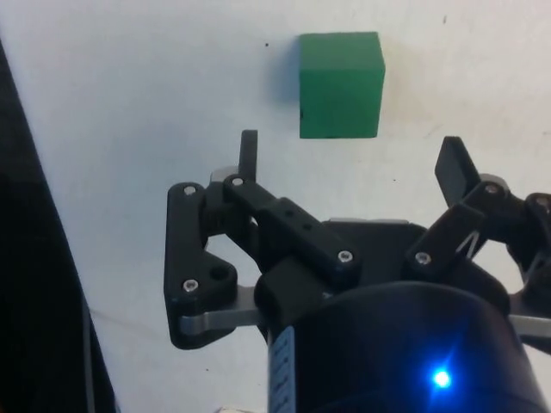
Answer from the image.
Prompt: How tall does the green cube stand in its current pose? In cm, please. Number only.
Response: 5

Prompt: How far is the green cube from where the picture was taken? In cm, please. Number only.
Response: 31

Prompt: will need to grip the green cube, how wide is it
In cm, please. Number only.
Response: 5

